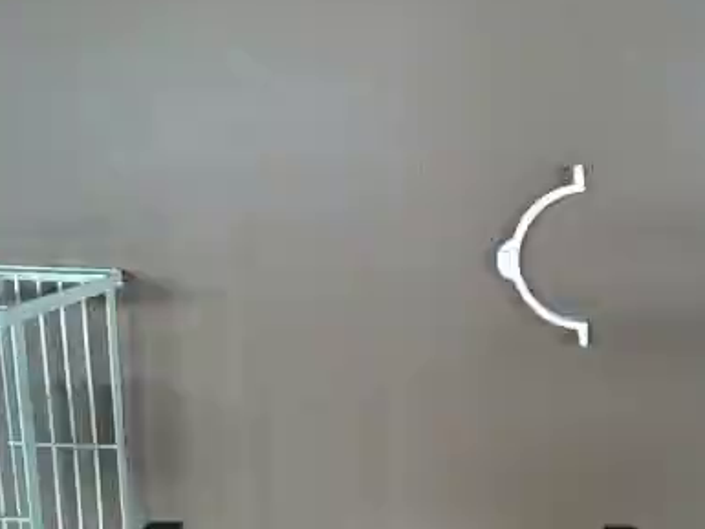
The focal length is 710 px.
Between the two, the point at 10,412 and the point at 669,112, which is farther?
the point at 10,412

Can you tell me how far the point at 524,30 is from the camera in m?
0.59

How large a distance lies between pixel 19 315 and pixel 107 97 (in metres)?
0.22

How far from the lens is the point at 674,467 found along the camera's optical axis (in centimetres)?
60.9

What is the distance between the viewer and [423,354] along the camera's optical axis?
24.94 inches

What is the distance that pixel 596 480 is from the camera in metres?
0.62

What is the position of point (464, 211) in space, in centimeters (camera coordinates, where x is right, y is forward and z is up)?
(9.7, 61.4, 4.6)

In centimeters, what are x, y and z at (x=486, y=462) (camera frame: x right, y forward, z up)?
(12.3, 63.6, -18.2)

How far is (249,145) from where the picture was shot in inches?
24.90

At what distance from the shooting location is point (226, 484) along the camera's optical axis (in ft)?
2.21

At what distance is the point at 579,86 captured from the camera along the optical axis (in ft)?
1.92

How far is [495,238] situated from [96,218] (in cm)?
35.3

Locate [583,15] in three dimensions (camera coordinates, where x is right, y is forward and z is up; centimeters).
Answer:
(19.0, 57.7, 20.5)

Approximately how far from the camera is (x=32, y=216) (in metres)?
0.67

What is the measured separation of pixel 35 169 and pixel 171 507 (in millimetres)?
333

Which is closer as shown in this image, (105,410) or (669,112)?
(669,112)

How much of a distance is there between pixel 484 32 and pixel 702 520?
479 millimetres

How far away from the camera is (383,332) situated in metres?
0.64

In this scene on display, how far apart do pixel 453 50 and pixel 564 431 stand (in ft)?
1.14

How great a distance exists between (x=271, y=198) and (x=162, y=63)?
0.15 meters
